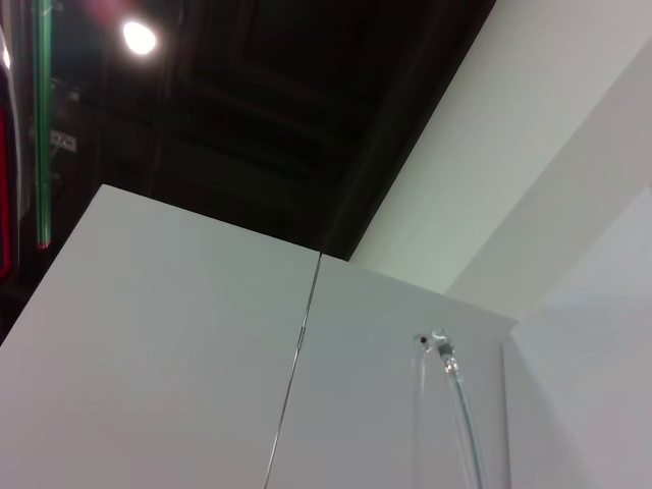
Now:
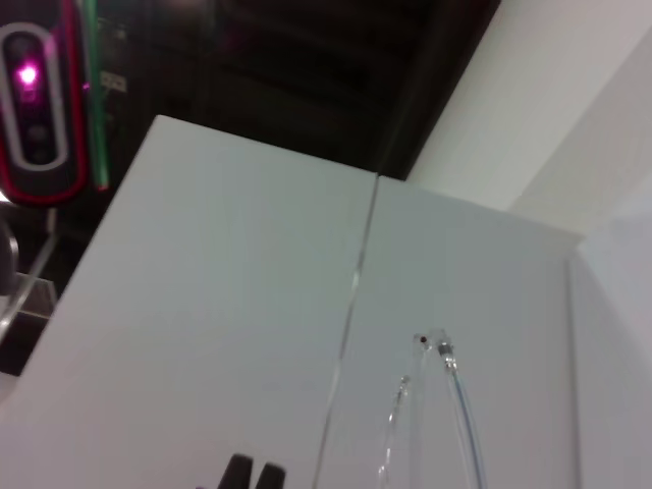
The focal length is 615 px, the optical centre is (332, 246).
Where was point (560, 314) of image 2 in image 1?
[494, 398]
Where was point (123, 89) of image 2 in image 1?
[73, 149]
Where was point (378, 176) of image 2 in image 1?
[321, 255]
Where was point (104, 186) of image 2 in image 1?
[45, 245]
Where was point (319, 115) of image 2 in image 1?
[270, 186]
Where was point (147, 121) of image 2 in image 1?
[94, 185]
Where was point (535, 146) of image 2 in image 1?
[474, 230]
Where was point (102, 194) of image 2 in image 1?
[43, 252]
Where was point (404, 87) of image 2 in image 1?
[354, 164]
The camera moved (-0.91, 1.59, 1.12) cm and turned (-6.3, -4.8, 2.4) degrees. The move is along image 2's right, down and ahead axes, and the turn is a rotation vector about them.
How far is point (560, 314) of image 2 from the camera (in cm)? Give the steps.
Same point in image 1: (494, 398)
Lens distortion: small
With the camera's turn undone = (494, 398) rotated by (6.3, 4.8, -2.4) degrees = (551, 323)
Shift in x = 551 - 560 = -9 px, too small to triangulate
Depth by eye ~ 98.7 cm
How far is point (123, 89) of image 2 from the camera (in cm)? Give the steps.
Same point in image 1: (73, 149)
Lens distortion: small
With the camera's turn undone = (73, 149) rotated by (6.3, 4.8, -2.4) degrees = (122, 92)
Shift in y = 92 - 89 = 3 px, too small to triangulate
Depth by eye ~ 320.4 cm
